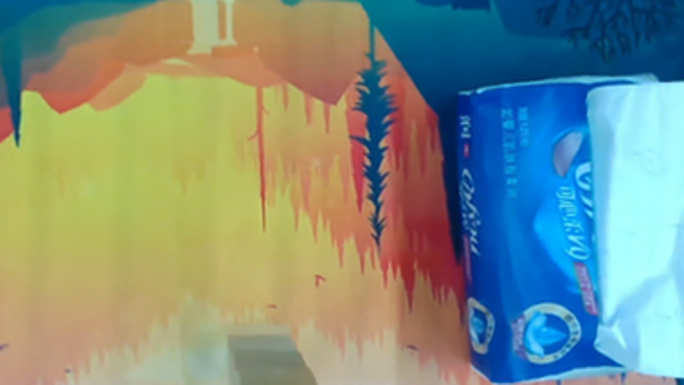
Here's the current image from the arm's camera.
**Question:** The surface at [557, 42] is how far from the camera? No need to be exact.
**Answer:** 425 mm.

**Question:** Report the depth value at the surface at [134, 36]. No need to be exact.
**Answer:** 388 mm.

**Question:** Please report the distance between the lens and the surface at [58, 326]. No need to be exact.
**Answer:** 392 mm.

**Question:** Could you estimate how far the surface at [373, 360] is from the camera? No need to be exact.
**Answer:** 422 mm.

**Question:** How far back from the lens is the surface at [269, 211]? No need to be exact.
**Answer:** 406 mm.

**Question:** what is distance of the surface at [90, 108] to the camera
No need to be exact.
**Answer:** 387 mm.

**Question:** Give me the depth of the surface at [650, 238]. No need to be exact.
**Answer:** 388 mm.

